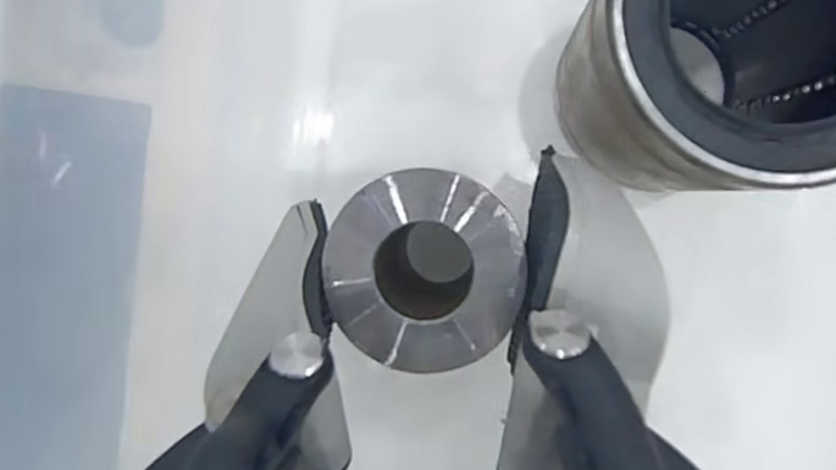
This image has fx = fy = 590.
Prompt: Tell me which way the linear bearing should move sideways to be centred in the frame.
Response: Left.

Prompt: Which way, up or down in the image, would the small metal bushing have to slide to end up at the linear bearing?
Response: Up.

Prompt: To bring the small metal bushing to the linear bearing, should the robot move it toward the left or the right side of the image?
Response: Right.

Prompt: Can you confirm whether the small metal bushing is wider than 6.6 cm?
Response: No.

